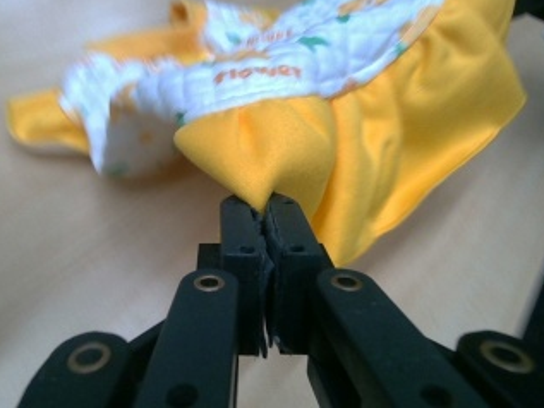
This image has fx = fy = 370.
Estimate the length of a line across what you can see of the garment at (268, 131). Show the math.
Real span: about 26.9 cm
Edge pixels: (11, 131), (498, 131)
Apparent span = 498 - 11 = 487 px
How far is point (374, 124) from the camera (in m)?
0.164
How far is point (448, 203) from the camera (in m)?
0.244
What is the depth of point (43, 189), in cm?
21.3
